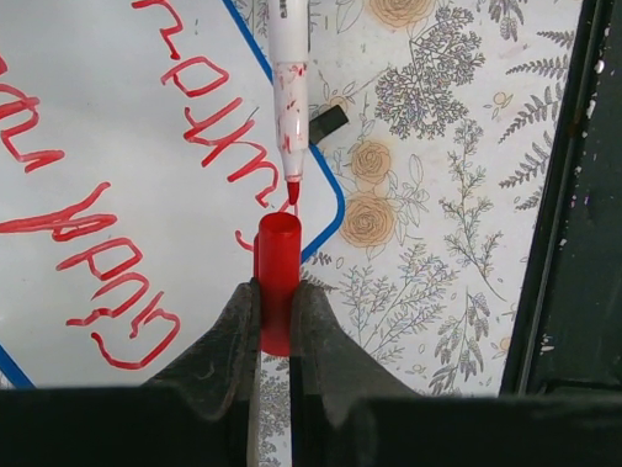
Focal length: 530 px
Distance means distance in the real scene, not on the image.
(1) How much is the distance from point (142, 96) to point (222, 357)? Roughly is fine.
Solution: 212 millimeters.
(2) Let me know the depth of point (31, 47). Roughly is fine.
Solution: 234 millimeters.
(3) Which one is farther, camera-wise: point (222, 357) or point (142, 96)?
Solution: Point (142, 96).
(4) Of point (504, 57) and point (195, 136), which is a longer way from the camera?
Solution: Point (504, 57).
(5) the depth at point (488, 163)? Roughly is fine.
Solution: 354 millimeters.
